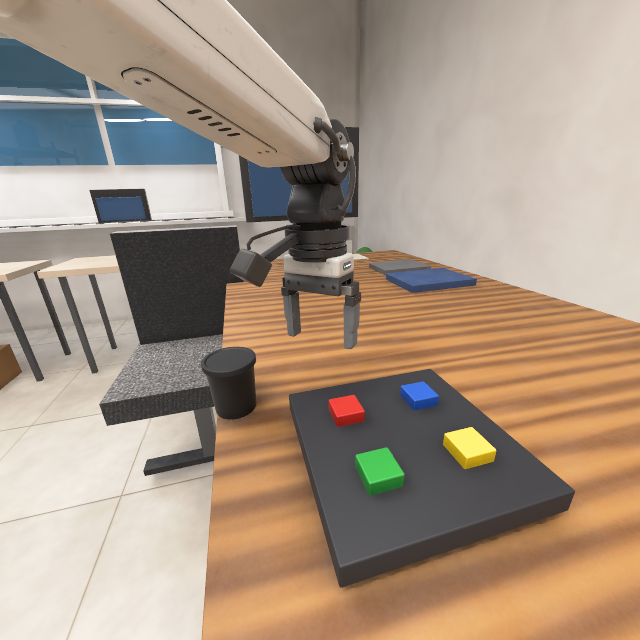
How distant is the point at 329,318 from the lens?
0.849m

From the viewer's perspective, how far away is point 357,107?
291.7 cm

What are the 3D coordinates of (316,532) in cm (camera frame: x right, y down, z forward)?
(-0.4, 21.3, 30.6)

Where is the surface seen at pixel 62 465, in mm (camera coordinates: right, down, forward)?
(-1139, 644, 1351)

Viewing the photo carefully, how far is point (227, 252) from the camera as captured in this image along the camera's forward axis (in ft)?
3.955

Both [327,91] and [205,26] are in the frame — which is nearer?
[205,26]

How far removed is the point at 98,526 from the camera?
108.8 cm

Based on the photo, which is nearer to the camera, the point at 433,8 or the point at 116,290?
the point at 433,8

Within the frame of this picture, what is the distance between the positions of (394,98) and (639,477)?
271.5 centimetres

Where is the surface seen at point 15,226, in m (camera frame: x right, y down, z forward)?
(-2.556, -0.785, 2.563)

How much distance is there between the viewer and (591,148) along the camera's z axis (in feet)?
3.644

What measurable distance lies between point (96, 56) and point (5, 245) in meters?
3.578

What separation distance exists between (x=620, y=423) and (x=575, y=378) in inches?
4.66

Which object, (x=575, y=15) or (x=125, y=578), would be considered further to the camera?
(x=575, y=15)

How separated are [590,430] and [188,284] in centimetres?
122.8

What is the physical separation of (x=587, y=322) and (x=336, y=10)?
327.8 cm

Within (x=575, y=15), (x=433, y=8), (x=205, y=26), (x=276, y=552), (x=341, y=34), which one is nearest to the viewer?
(x=205, y=26)

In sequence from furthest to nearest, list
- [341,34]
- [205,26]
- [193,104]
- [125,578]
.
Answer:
[341,34] > [125,578] > [193,104] > [205,26]

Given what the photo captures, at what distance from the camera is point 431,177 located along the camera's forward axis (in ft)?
6.594

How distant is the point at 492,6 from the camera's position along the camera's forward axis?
1.425 m

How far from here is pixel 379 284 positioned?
3.810 feet

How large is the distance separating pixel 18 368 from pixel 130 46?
2.837 metres

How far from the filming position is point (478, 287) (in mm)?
1083
